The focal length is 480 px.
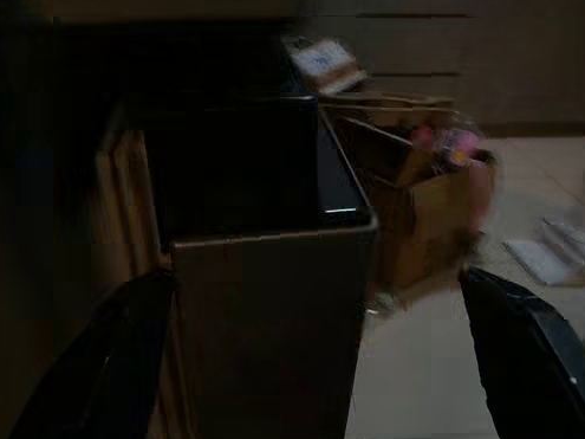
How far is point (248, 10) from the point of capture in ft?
0.240

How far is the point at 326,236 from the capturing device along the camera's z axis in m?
0.088

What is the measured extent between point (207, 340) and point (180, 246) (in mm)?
24

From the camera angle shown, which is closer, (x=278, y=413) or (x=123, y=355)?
(x=123, y=355)

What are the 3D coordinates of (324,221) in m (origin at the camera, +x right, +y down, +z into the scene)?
(0.006, 0.000, 0.091)

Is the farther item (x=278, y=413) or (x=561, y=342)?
(x=278, y=413)

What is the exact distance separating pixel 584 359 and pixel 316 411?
0.217ft

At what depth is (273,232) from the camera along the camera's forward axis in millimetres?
90

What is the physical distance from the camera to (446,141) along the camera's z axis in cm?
112.6

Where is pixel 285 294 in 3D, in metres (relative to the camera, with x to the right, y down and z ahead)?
(-0.001, 0.015, 0.095)

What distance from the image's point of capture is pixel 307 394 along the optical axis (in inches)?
4.46

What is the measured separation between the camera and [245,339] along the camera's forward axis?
0.331ft

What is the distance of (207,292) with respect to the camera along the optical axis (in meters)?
0.093

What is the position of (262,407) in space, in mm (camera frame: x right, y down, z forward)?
(-7, 45, 114)

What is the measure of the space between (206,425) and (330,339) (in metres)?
0.040

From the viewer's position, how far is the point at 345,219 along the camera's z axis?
0.090 meters

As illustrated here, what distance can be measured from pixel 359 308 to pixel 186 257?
0.127ft

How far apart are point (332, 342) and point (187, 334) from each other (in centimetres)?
3.2

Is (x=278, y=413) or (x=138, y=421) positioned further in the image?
(x=278, y=413)

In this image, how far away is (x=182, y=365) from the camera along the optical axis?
0.104m

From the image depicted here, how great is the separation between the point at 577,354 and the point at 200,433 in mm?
86
